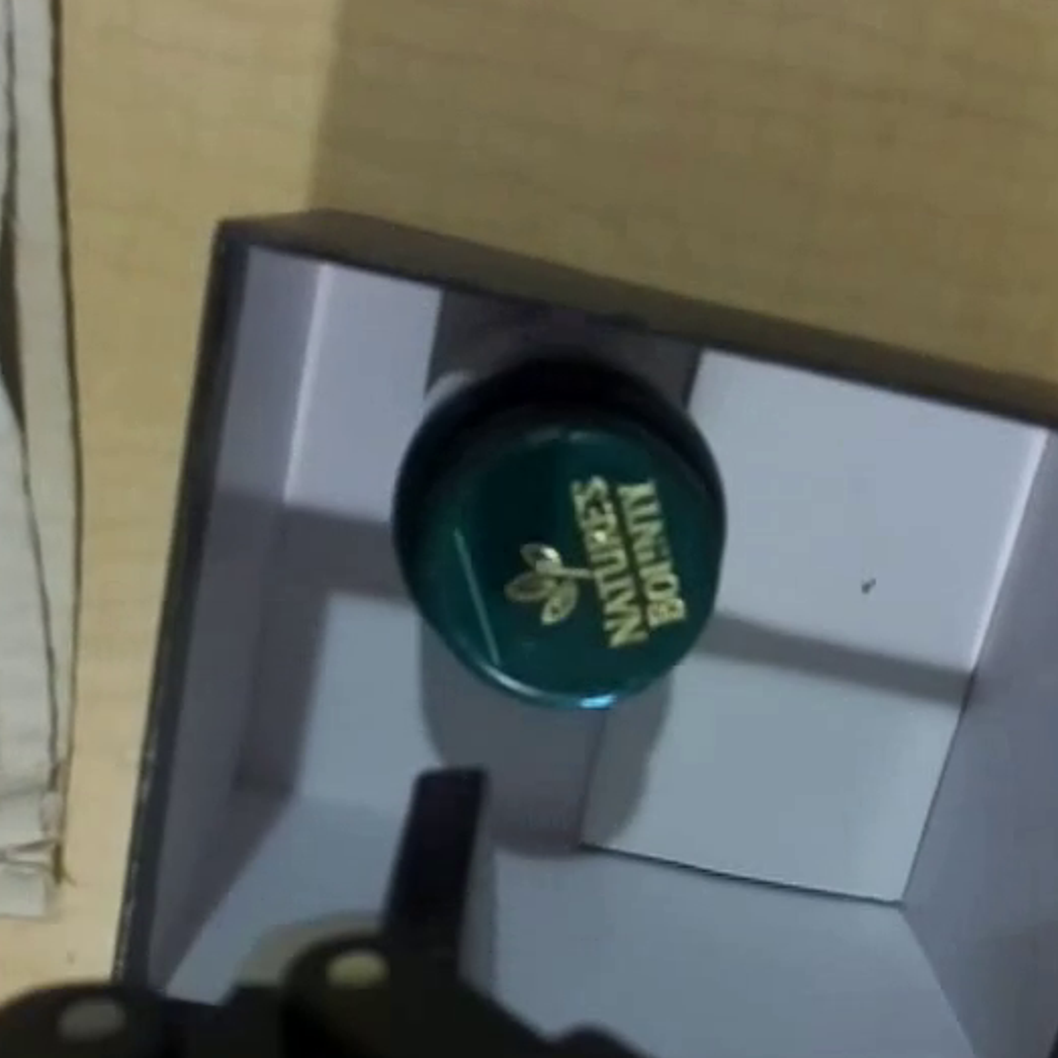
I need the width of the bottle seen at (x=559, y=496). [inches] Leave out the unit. 1.8
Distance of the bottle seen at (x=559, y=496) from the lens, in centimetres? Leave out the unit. 19.1
